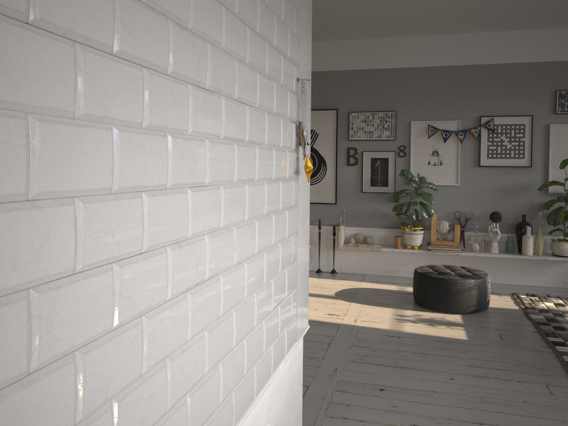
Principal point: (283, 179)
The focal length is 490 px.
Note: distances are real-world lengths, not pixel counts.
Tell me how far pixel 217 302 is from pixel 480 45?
5602 millimetres

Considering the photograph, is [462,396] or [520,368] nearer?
[462,396]

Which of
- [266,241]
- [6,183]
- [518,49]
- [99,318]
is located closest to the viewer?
[6,183]

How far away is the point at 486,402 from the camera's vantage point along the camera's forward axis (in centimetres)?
288

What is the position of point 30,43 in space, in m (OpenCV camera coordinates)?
(-0.34, -0.18, 0.66)

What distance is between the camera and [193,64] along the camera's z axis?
3.72 ft

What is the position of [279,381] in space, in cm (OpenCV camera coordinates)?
(-2, 82, 198)

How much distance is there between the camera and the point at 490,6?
194 inches

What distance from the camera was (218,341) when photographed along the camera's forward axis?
1299 millimetres

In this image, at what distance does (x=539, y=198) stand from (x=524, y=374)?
3.04 metres

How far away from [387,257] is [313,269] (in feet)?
3.22

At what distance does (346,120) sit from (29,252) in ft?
19.2

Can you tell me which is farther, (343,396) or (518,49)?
(518,49)

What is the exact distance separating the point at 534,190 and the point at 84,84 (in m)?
5.98

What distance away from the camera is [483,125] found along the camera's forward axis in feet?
19.3

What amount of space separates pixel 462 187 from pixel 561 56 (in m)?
1.86

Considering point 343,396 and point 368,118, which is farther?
point 368,118

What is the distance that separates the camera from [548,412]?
2.76 m

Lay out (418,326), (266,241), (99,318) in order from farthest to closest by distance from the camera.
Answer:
1. (418,326)
2. (266,241)
3. (99,318)

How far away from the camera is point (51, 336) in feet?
2.31

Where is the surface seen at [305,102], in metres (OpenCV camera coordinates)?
(0.09, -0.33, 2.08)

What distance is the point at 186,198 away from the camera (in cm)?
111

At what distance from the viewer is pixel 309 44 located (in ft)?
7.57
